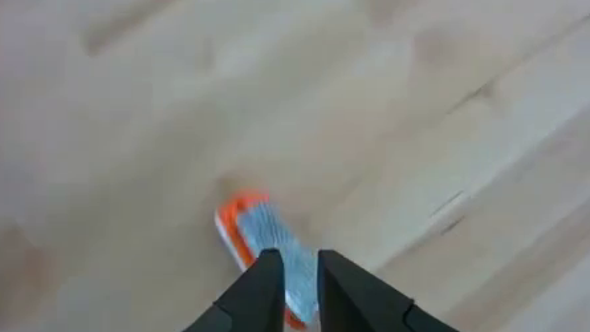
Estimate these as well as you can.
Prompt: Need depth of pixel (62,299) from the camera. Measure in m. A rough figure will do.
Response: Around 0.20 m.

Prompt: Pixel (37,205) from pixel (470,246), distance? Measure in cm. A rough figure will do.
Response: 23 cm or so.

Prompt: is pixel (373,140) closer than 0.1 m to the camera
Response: No.

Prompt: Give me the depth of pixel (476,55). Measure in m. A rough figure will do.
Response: Approximately 0.25 m.

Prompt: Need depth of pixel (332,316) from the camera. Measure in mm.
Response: Roughly 89 mm.

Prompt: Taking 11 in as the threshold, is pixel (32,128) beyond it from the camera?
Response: No.

